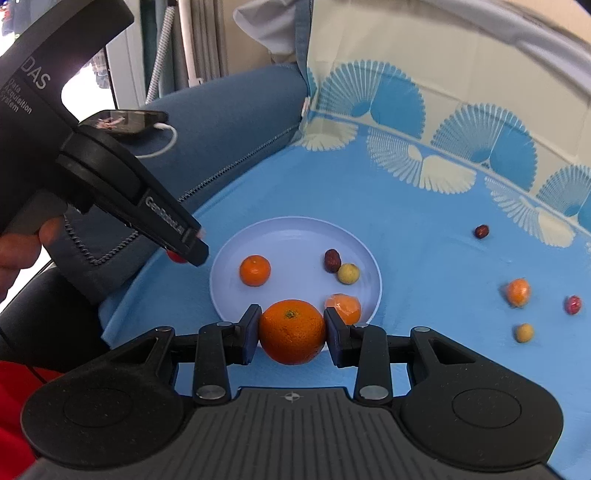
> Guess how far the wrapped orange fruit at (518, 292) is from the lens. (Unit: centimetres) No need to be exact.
around 28 centimetres
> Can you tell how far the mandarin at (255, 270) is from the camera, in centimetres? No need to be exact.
around 31 centimetres
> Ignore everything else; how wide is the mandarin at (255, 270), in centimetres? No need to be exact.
around 4 centimetres
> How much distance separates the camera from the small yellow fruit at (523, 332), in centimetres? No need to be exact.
around 25 centimetres
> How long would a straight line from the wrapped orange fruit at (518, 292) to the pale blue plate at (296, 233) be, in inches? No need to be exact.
around 13 inches
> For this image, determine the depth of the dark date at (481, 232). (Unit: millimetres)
around 381 millimetres
